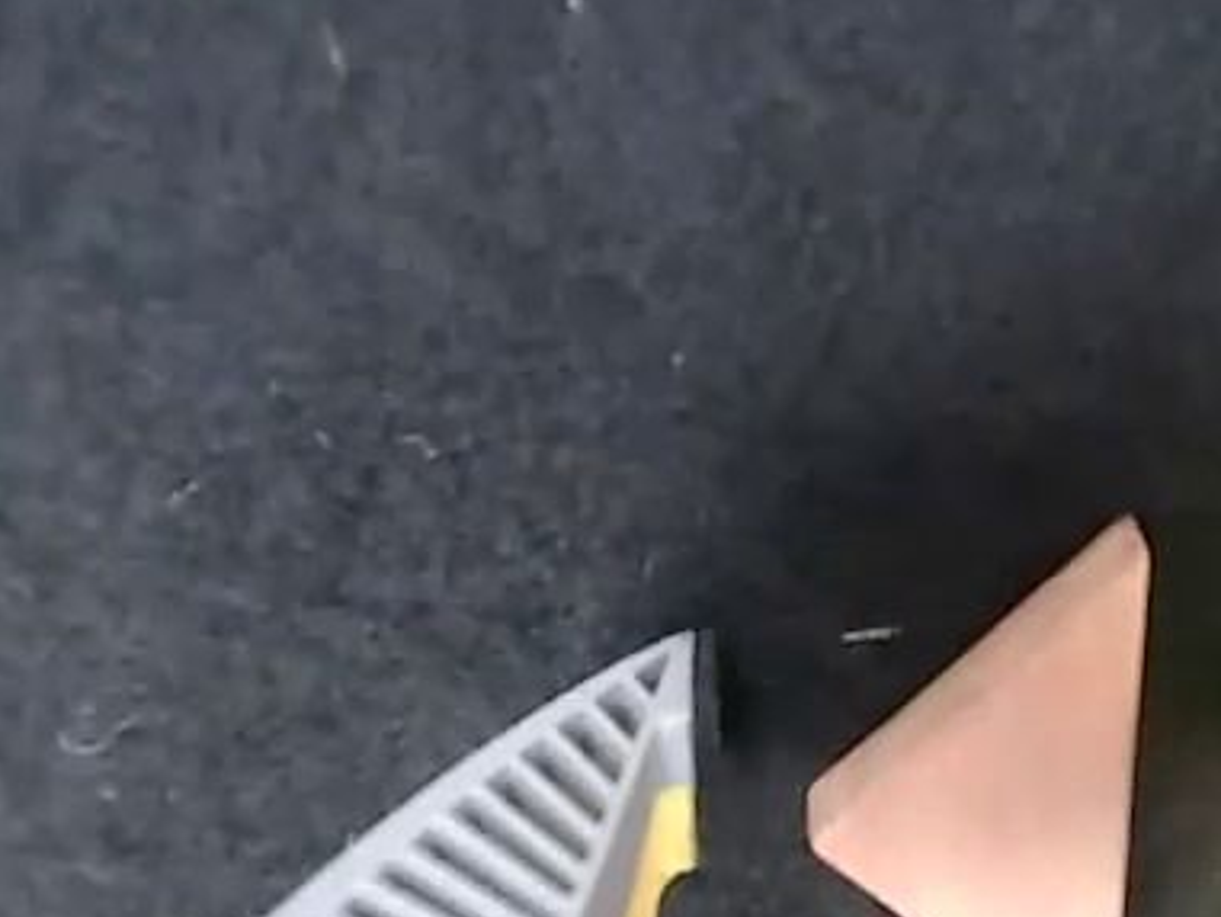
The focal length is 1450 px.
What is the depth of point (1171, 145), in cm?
10.3
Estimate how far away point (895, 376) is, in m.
0.11
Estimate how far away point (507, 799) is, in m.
0.10
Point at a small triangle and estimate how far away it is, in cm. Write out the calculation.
Pixel: (1004, 796)
Opposite edges: (827, 770), (1131, 793)
Apparent size = √((1131 - 827)² + (793 - 770)²) = 305 px
True size ≈ 2.6 cm
Depth = focal length × true size / apparent size = 1450 × 2.6 / 305 = 12.4 cm
